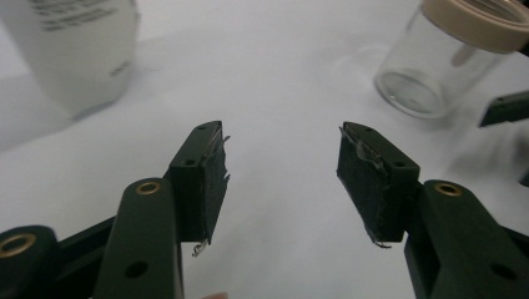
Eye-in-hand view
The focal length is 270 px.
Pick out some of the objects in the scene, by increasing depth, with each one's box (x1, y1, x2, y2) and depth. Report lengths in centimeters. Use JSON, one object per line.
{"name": "white paper cup", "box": [0, 0, 137, 117], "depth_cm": 15.7}
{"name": "clear jar", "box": [374, 0, 529, 118], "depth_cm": 20.8}

